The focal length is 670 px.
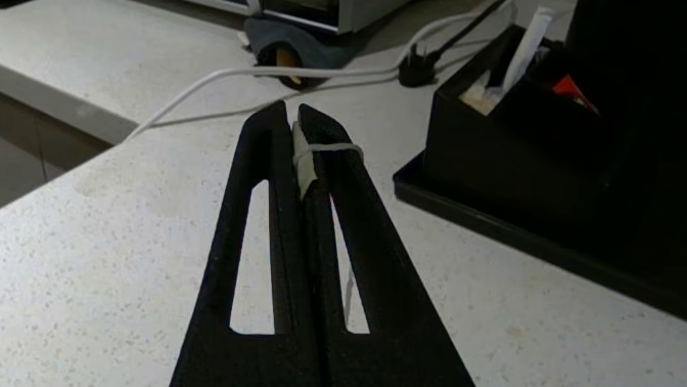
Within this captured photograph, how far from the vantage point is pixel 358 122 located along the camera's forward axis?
60.9cm

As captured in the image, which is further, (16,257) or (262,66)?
(262,66)

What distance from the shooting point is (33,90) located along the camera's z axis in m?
0.663

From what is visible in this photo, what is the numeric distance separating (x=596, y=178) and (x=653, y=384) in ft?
0.398

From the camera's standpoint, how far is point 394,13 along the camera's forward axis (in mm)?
831

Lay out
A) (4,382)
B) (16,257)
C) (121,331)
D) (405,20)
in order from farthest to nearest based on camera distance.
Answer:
(405,20)
(16,257)
(121,331)
(4,382)

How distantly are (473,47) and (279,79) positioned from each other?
0.750 feet

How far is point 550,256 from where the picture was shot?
0.466 meters

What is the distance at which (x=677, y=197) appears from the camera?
53.6 centimetres

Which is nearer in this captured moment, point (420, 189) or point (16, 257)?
point (16, 257)

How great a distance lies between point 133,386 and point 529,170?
0.920 ft

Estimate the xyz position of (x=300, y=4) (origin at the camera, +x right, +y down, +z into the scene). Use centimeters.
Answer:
(-4.7, -20.0, 69.8)

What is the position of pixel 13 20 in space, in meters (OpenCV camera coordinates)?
(-0.415, -0.218, 0.777)

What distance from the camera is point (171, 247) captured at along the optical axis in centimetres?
45.0

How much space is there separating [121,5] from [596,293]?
2.174ft

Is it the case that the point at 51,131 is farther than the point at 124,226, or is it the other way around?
the point at 51,131

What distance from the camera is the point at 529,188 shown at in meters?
0.461

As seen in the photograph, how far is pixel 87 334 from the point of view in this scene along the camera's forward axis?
0.380 meters

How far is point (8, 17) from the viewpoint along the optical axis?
0.783 metres

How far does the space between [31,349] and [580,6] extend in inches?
20.40

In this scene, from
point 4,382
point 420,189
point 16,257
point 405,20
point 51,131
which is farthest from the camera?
point 405,20

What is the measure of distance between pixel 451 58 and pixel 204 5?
332 mm

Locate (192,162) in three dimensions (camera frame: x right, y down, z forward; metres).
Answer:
(-0.125, -0.026, 0.540)
